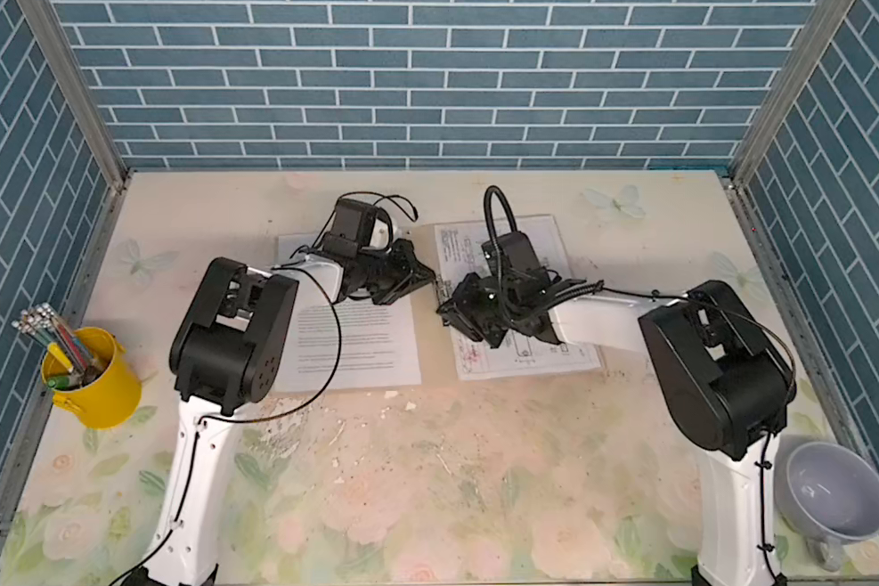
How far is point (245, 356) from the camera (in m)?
0.62
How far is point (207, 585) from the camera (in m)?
0.68
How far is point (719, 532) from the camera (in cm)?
62.6
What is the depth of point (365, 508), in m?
0.85
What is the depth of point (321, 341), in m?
0.99
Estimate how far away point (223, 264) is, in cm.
66.6
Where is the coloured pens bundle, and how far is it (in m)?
(40, 322), 0.827 m
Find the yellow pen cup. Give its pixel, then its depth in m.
(103, 388), 0.842 m
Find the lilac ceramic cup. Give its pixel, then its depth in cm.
(826, 496), 85.7 cm
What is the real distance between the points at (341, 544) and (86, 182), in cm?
78.0
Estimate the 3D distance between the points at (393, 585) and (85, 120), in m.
0.91
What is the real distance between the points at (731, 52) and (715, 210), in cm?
29.2
